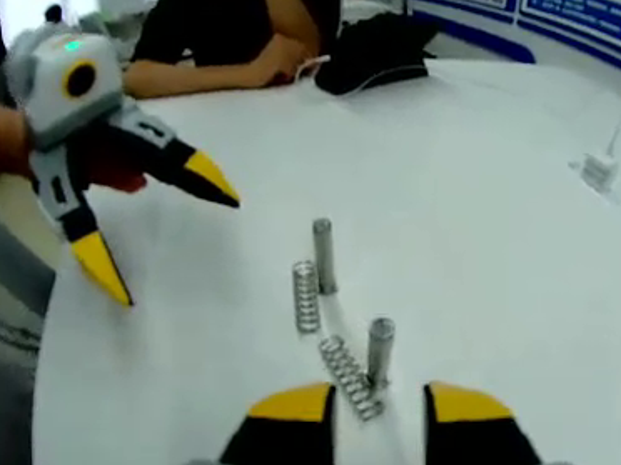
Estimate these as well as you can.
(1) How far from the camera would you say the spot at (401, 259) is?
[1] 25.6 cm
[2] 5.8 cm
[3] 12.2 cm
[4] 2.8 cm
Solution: [1]
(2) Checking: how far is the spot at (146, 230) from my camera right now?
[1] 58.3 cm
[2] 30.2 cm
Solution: [2]
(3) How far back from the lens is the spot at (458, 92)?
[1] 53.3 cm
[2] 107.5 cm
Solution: [1]
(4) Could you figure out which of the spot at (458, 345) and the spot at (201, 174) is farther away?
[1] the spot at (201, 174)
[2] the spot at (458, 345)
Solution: [1]
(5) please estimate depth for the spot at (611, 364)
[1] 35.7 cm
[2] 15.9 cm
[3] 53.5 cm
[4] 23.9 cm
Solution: [2]
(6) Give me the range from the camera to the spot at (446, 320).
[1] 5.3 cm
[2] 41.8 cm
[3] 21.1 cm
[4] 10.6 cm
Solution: [3]
